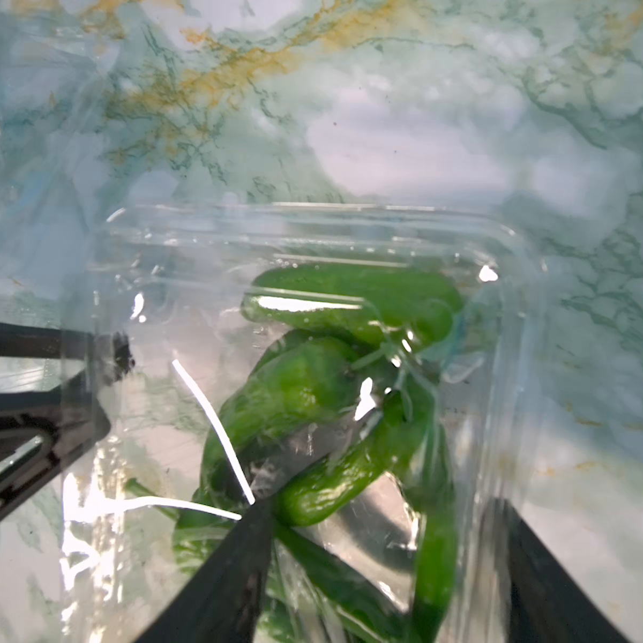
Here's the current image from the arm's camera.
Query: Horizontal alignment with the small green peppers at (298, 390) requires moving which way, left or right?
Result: I'd say left.
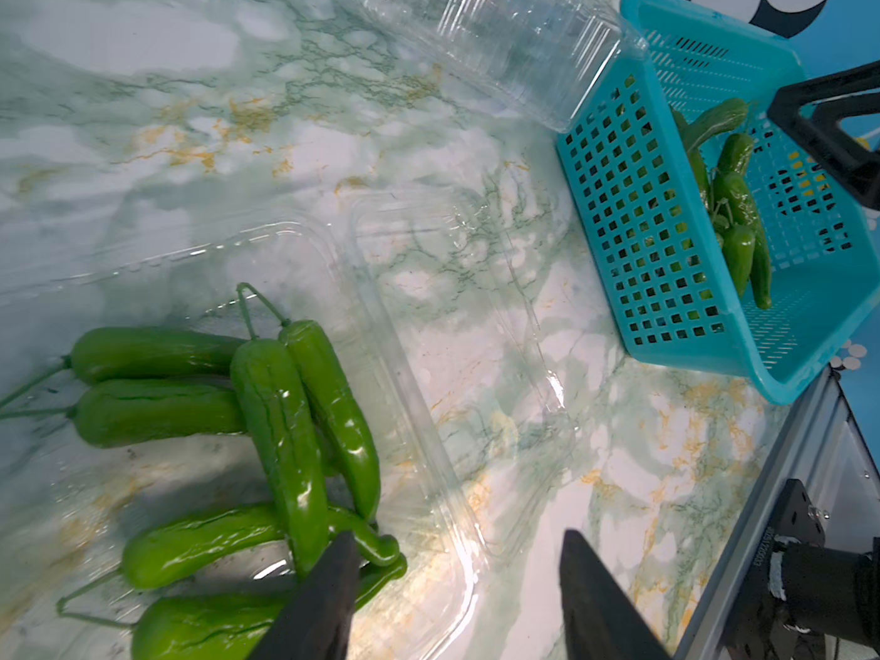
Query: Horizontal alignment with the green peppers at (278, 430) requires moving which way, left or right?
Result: I'd say left.
